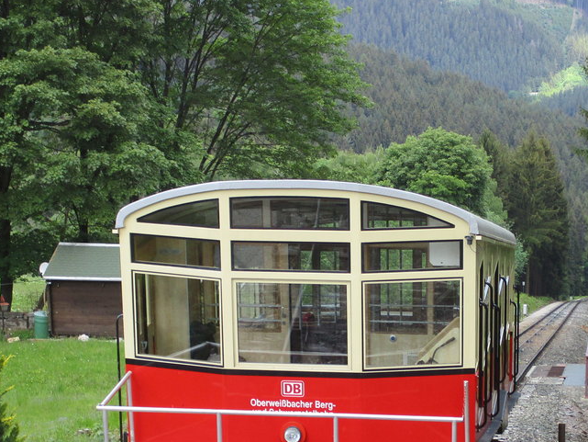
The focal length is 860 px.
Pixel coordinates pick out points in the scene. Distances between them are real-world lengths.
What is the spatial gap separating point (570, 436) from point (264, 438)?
9118mm

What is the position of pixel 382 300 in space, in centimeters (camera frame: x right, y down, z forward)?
(93, 82, 884)

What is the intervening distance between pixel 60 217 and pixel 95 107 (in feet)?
29.7

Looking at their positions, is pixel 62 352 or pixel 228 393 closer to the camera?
pixel 228 393

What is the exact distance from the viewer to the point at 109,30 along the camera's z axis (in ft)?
96.3

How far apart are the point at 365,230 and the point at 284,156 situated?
25.9m

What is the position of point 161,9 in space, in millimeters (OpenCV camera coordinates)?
(-4400, -7064, 30189)

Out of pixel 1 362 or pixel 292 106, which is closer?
pixel 1 362

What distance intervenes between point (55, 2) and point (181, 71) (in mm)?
7946

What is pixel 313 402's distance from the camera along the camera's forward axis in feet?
29.4

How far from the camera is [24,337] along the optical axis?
28487 mm

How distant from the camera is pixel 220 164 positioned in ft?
114

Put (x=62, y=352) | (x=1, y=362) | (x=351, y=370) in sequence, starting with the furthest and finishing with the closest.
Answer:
(x=62, y=352) → (x=1, y=362) → (x=351, y=370)

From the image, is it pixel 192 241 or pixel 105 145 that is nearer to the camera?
pixel 192 241

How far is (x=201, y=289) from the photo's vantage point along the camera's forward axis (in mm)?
9343

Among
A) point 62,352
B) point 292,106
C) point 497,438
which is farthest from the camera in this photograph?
point 292,106

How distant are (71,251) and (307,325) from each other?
71.9ft

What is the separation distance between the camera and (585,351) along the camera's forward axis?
101ft

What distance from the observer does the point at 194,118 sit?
3478 cm

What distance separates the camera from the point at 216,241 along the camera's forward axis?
9202mm

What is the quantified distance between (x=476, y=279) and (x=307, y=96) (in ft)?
83.5

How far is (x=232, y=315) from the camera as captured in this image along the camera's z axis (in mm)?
9163

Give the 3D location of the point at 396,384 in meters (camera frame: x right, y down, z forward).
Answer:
(1.08, 1.72, 8.87)
